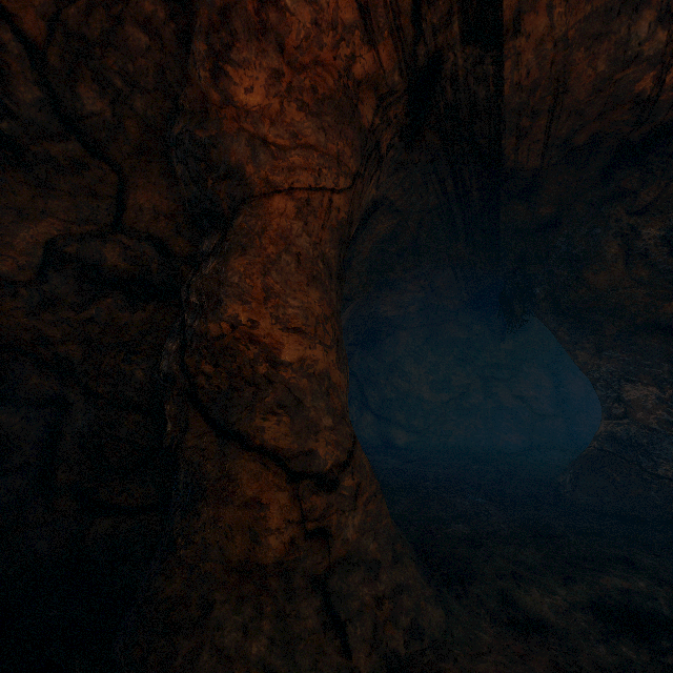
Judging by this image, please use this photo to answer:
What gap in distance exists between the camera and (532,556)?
3.40 meters

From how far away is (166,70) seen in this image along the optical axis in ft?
9.73

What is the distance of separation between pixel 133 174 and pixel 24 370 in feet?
7.44

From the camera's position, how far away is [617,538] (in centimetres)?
405

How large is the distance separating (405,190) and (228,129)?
3.13 metres

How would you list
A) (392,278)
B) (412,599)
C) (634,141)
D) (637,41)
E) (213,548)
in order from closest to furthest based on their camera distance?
(213,548) → (412,599) → (637,41) → (634,141) → (392,278)

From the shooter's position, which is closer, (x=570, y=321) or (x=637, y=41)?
(x=637, y=41)

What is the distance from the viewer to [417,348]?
11.6 meters

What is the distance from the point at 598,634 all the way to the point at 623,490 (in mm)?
3738

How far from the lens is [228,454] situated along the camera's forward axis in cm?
249

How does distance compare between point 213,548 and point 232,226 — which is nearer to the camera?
point 213,548

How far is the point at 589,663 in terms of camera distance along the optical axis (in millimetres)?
2348

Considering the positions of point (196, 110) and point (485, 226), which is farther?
point (485, 226)

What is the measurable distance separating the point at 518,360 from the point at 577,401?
100 inches

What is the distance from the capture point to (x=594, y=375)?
634 centimetres

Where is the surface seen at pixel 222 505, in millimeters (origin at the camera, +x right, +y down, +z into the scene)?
(-807, 1193, 2379)

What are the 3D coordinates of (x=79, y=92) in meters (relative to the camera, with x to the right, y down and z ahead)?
(-2.20, -2.09, 2.88)

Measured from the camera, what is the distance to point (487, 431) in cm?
1107

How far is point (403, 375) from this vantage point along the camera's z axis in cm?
1169

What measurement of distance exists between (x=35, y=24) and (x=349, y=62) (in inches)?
94.3

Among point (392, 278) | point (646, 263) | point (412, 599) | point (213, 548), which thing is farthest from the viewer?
point (392, 278)

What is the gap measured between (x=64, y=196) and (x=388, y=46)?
3.25 meters

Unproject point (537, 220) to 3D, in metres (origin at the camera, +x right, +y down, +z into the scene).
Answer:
(3.46, -2.00, 5.79)
